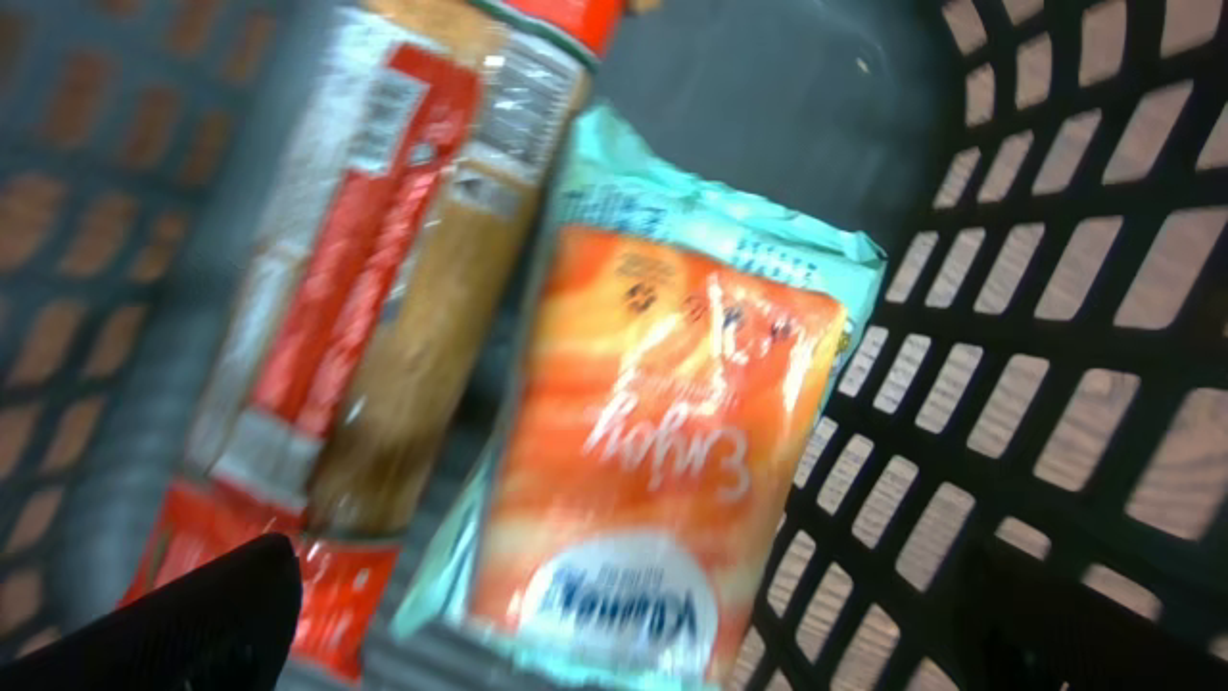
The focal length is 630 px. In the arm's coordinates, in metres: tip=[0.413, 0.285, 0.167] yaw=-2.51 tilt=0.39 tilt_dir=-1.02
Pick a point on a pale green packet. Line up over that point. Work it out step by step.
Pale green packet: at (624, 192)
Where the gripper would land: (607, 534)
Offset right in the picture ≈ 0.004 m
Offset up in the picture ≈ 0.064 m
Picture right, in the arm's axes = (cos(yaw), sin(yaw)) = (cos(-2.51), sin(-2.51)) = (-0.807, -0.590)
Picture up, in the arm's axes = (-sin(yaw), cos(yaw)) = (0.590, -0.807)
Move = offset right × picture right + offset up × picture up = 0.004 × (-0.807, -0.590) + 0.064 × (0.590, -0.807) = (0.035, -0.054) m
Goal = tip + move = (0.413, 0.285) + (0.035, -0.054) = (0.448, 0.231) m
Distance to move = √(0.035² + (-0.054)²) = 0.064 m
Lined up before moving (within 0.02 m)? 0.064 ≥ 0.02, so no
